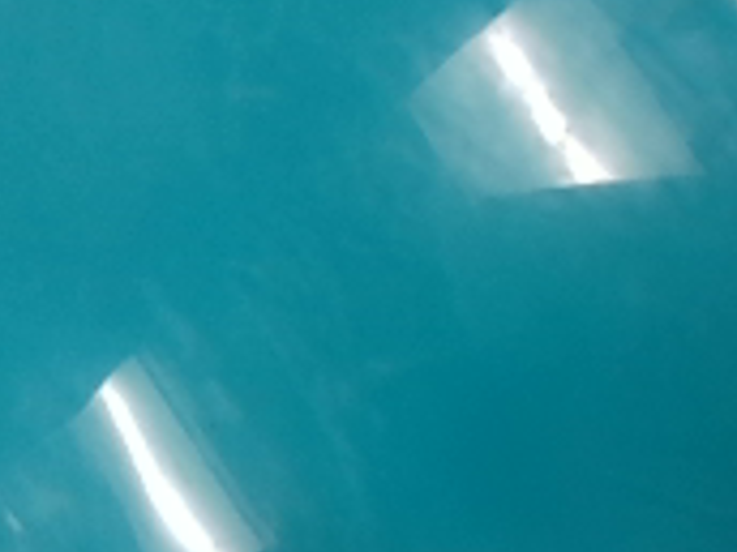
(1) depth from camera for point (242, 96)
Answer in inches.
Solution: 3.5 inches
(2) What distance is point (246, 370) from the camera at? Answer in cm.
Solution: 9.2 centimeters
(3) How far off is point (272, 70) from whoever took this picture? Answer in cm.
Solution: 8.8 centimeters
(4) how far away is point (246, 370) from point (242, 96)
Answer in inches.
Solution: 0.7 inches
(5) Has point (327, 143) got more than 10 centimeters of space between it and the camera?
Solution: nope
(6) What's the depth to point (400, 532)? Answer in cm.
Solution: 8.7 centimeters
